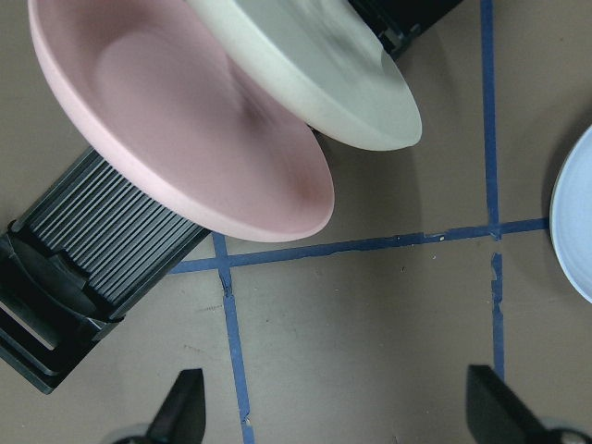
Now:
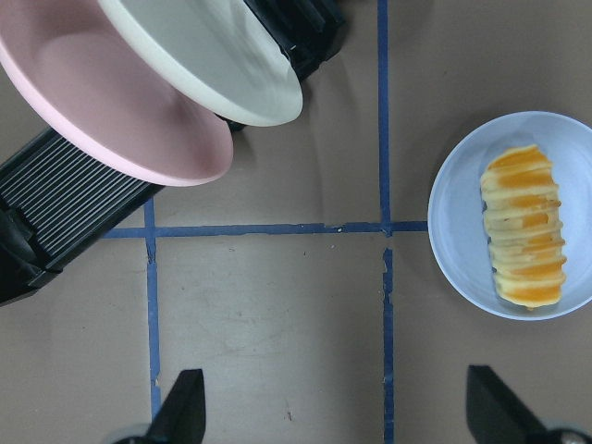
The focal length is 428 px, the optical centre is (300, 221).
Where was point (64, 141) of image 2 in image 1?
[110, 169]
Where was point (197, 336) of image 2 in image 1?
[287, 369]
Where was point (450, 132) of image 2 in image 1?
[566, 112]
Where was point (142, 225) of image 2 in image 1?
[213, 255]
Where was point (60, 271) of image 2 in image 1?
[124, 317]
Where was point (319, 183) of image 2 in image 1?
[416, 187]
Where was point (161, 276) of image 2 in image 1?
[240, 309]
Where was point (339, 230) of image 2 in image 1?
[441, 239]
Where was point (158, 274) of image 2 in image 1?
[237, 307]
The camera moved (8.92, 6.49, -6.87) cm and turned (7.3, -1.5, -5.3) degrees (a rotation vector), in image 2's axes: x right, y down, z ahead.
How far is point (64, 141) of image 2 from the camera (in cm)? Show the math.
Same point in image 1: (110, 169)
Lens distortion: small
Corrected for the turn = (110, 169) rotated by (-7.3, 1.5, 5.3) degrees = (128, 208)
Shift in y = 208 - 141 = 67 px
Pixels from centre = 208 - 221 = -13 px
Depth = (focal length * move down - pixels from centre * move ahead) / shift = (428 * 6.49 - (-13) * (-6.87)) / 67 = (2777.72 - 89.31) / 67 = 2688.41 / 67 = 40.1 cm
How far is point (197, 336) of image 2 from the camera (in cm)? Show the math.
Same point in image 1: (287, 369)
Lens distortion: small
Corrected for the turn = (287, 369) rotated by (-7.3, 1.5, 5.3) degrees = (281, 432)
Shift in y = 432 - 336 = 96 px
Pixels from centre = 432 - 221 = 211 px
Depth = (focal length * move down - pixels from centre * move ahead) / shift = (428 * 6.49 - 211 * (-6.87)) / 96 = (2777.72 - (-1449.57)) / 96 = 4227.29 / 96 = 44.0 cm
